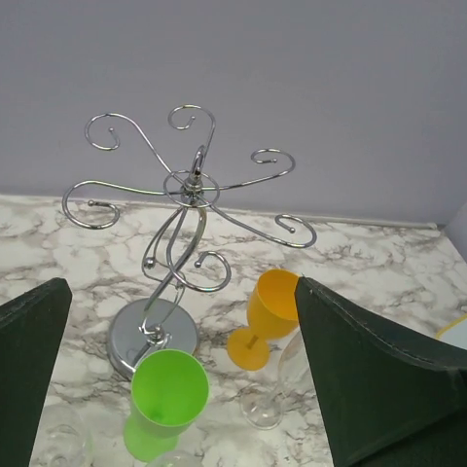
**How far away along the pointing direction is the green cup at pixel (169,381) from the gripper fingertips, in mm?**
77 mm

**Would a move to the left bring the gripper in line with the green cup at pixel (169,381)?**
Yes

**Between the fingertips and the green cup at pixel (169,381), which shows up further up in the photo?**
The fingertips

